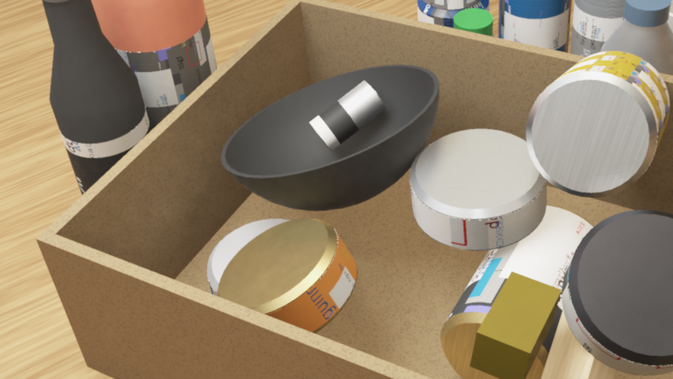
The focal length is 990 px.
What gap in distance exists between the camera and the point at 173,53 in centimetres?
67.9

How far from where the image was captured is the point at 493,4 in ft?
3.157

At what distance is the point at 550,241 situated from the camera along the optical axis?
60.6 cm

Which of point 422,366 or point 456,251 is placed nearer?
point 422,366

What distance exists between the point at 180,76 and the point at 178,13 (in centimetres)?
4.8

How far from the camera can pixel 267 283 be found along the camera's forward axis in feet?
1.926

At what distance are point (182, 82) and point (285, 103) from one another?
0.078 metres

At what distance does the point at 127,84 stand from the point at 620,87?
31.5 cm

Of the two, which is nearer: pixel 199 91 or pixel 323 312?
pixel 323 312

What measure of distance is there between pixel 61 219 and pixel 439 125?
31.1 cm

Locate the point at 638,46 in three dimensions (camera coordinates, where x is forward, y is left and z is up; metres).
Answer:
(0.680, -0.208, 0.098)

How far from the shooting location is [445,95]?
2.460 feet

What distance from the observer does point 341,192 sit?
61.5 cm

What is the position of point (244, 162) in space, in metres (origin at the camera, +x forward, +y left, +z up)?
(0.688, 0.064, 0.019)

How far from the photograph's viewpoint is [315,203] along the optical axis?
626mm

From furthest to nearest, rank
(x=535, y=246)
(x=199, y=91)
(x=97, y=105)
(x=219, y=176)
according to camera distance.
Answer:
(x=219, y=176) → (x=199, y=91) → (x=97, y=105) → (x=535, y=246)

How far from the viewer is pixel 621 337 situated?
50.7 centimetres
